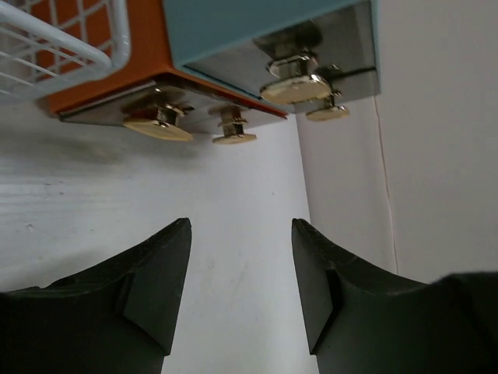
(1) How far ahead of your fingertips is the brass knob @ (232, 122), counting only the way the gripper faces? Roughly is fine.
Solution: 10 centimetres
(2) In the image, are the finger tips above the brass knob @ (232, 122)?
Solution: no
